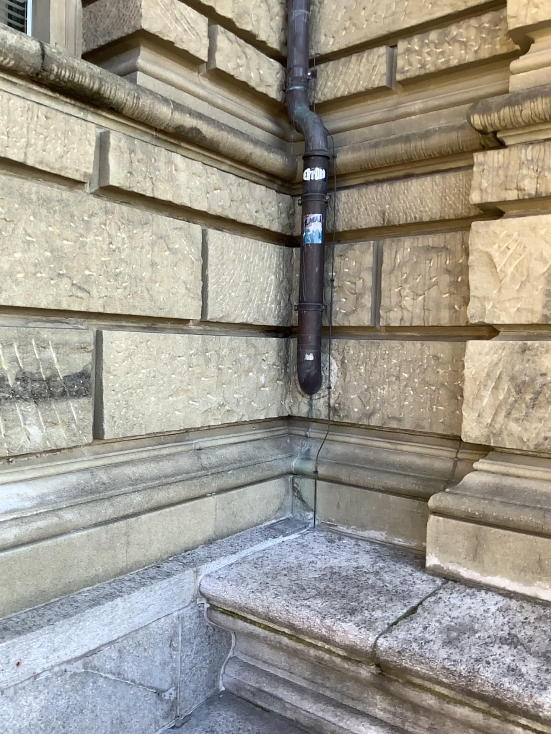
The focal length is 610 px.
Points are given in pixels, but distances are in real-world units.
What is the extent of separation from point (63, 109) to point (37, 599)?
1780 millimetres

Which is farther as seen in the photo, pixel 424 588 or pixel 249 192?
pixel 249 192

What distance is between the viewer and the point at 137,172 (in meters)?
2.54

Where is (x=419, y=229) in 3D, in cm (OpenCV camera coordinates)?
(71, -64, 297)

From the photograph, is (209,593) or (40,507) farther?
(209,593)

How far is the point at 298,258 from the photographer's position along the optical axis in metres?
3.34

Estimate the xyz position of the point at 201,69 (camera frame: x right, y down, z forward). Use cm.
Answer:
(-36, -141, 294)

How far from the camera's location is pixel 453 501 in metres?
2.57

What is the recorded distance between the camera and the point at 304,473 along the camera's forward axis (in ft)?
11.1

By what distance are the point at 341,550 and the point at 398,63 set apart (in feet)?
8.04

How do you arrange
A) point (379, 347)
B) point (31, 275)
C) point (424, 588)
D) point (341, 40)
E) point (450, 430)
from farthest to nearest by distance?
1. point (341, 40)
2. point (379, 347)
3. point (450, 430)
4. point (424, 588)
5. point (31, 275)

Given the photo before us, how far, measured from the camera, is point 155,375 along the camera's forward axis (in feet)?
8.69

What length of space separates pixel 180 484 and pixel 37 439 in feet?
2.41

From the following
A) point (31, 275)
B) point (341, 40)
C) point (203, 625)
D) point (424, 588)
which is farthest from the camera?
point (341, 40)

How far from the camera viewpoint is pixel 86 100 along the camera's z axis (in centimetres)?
235

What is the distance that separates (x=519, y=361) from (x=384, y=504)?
3.21ft

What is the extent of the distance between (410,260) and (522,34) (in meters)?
1.07

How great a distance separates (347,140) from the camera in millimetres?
3270

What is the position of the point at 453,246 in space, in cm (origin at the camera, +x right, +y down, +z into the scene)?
(84, -53, 286)

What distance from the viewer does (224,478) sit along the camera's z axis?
9.55ft

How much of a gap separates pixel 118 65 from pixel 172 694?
268 centimetres

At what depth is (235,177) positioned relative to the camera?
121 inches

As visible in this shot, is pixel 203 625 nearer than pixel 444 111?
Yes
